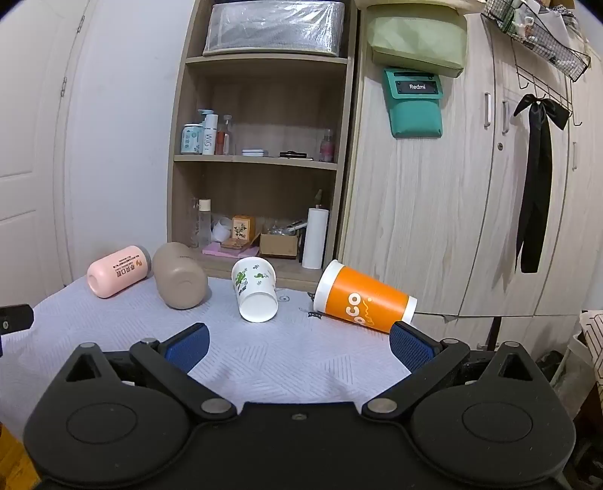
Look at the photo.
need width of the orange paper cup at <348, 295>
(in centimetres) ~6.6 centimetres
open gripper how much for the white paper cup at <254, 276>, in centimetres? ~5.5 centimetres
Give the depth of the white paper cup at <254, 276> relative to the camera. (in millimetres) ~386 millimetres
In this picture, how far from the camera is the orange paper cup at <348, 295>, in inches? ~14.7 inches
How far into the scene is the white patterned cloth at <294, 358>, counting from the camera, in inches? ~12.4 inches
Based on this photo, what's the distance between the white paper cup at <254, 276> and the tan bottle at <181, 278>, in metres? ~0.102 metres
